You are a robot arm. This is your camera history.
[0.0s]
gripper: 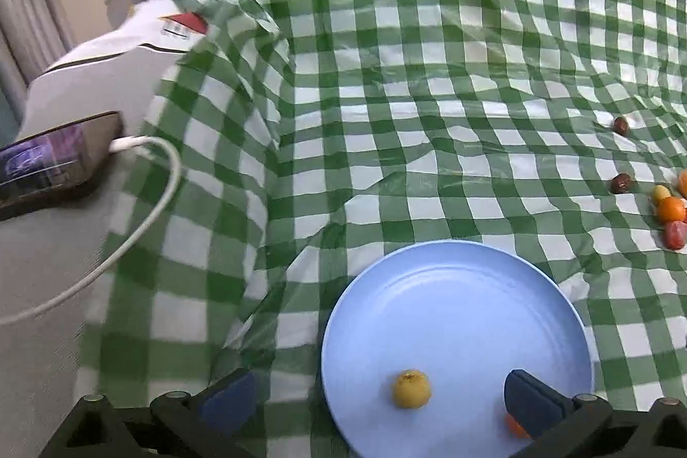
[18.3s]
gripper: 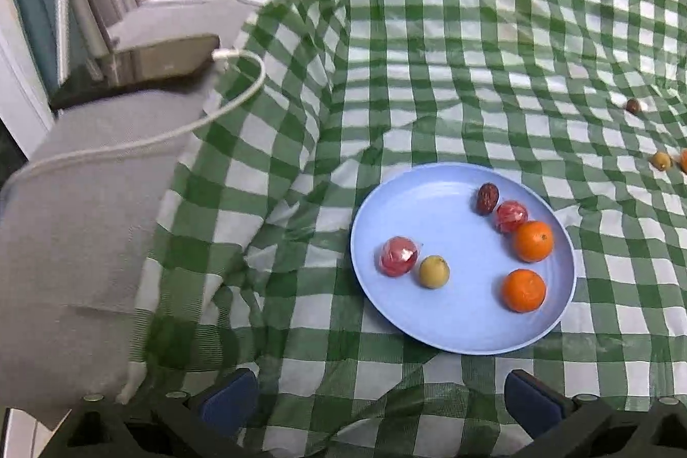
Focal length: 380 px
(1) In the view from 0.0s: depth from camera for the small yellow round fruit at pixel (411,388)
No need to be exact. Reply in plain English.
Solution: The depth of the small yellow round fruit at pixel (411,388) is 24cm.
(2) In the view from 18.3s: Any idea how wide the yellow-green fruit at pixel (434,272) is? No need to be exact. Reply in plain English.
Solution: A grasp on the yellow-green fruit at pixel (434,272) requires a jaw opening of about 3cm.
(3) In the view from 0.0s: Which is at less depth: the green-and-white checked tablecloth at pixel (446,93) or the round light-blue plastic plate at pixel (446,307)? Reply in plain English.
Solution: Comparing the green-and-white checked tablecloth at pixel (446,93) and the round light-blue plastic plate at pixel (446,307), the smaller distance from the camera belongs to the round light-blue plastic plate.
